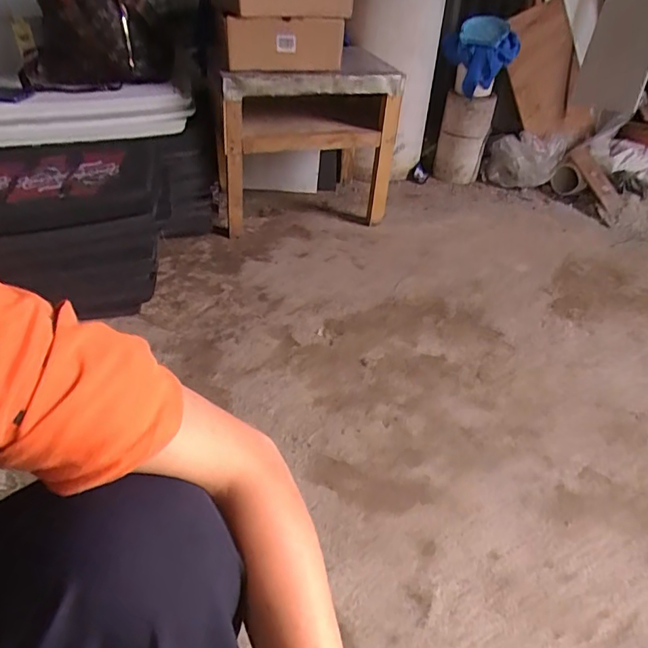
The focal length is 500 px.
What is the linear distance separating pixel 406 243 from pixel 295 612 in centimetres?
108.0

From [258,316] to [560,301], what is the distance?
0.681 meters

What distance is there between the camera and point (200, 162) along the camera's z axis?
124.0 centimetres

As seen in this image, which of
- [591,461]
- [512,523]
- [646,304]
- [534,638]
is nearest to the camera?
[534,638]

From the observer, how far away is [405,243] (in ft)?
4.151

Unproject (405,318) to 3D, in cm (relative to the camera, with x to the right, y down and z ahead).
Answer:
(17.1, -1.1, 106.2)

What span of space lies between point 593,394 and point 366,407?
0.412 metres

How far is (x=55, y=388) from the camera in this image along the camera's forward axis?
216mm

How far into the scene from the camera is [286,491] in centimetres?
29.9

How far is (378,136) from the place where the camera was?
1211mm

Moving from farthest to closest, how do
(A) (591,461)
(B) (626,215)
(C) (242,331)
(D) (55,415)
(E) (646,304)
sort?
(B) (626,215)
(E) (646,304)
(C) (242,331)
(A) (591,461)
(D) (55,415)

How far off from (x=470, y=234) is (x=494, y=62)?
0.584 metres

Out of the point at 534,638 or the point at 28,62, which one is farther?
the point at 28,62

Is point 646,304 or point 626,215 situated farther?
point 626,215

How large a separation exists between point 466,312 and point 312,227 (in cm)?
51.0

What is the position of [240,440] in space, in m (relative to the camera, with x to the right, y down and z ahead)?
(-0.050, 0.069, 0.300)

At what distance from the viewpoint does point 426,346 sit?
98.7 cm

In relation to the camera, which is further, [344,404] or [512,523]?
[344,404]

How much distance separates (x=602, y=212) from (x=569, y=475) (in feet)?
3.326

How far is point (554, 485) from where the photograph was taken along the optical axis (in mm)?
758

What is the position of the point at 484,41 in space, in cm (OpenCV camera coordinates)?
(49.1, -86.1, 153.9)

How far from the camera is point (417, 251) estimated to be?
1223 mm

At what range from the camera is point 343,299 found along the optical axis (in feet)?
3.714
